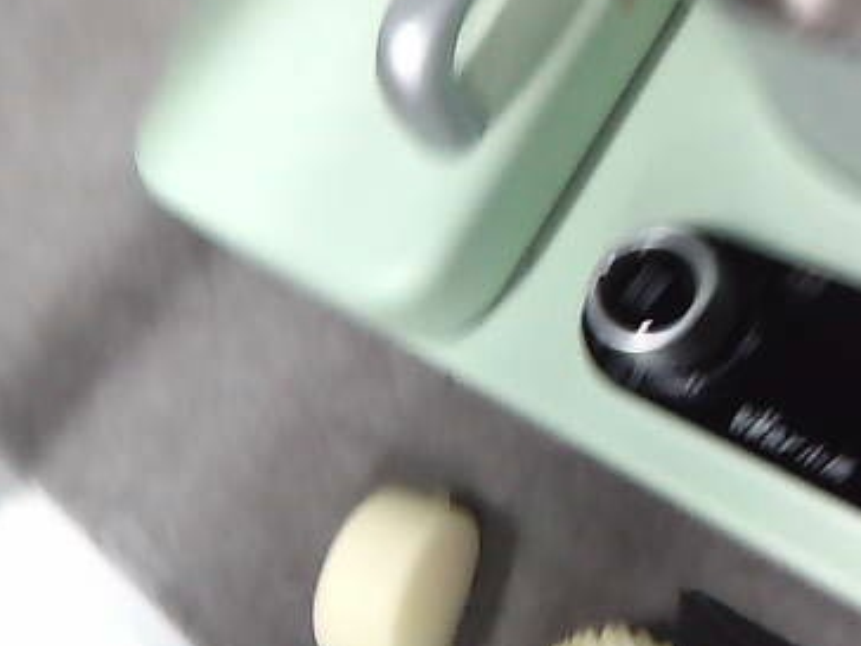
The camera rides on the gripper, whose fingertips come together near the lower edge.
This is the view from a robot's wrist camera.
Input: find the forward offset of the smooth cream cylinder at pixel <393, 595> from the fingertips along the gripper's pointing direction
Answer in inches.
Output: Approximately 7.0 inches.
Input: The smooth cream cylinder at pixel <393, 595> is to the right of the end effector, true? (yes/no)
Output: Yes.
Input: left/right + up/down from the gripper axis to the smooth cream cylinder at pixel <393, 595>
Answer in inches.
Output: 1.0 inches right / 4.3 inches down.
